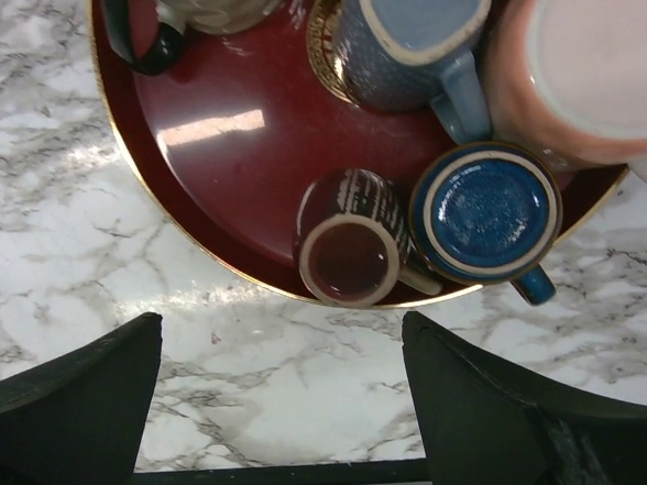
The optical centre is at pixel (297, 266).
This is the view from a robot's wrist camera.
<question>What is the vector from the point where the gripper's fingertips close together to the cream mug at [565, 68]? Camera axes: x right, y down, z forward. Unit: cm.</question>
<answer>[9.9, -8.9, 0.0]</answer>
